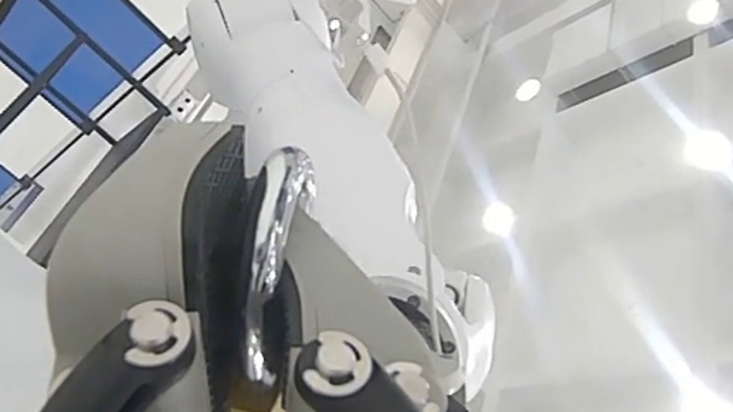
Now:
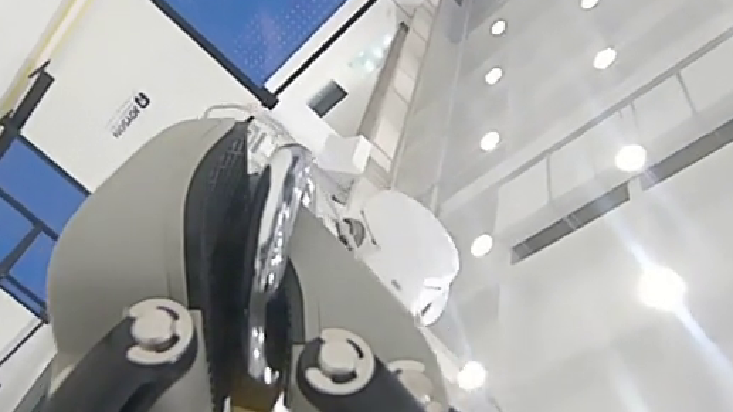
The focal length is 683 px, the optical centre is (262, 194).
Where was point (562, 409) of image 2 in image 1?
[583, 259]
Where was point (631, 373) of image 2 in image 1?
[660, 231]
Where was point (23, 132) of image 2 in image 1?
out of view
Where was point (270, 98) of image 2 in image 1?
out of view
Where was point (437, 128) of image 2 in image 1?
out of view
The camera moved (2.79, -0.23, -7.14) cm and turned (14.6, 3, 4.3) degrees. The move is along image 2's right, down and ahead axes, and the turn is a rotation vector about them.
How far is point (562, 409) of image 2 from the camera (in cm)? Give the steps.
In image 1: (583, 259)
Lens distortion: small
Without the rotation = (583, 259) rotated by (-14.6, -3, -4.3) degrees = (567, 415)
Disparity in y = 415 − 409 = 6 px, too small to triangulate
Depth ≈ 790.1 cm
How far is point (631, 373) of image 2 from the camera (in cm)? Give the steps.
In image 1: (660, 231)
Lens distortion: small
Without the rotation = (660, 231) rotated by (-14.6, -3, -4.3) degrees = (637, 378)
Disparity in x = 637 − 631 = 6 px, too small to triangulate
Depth ≈ 762.4 cm
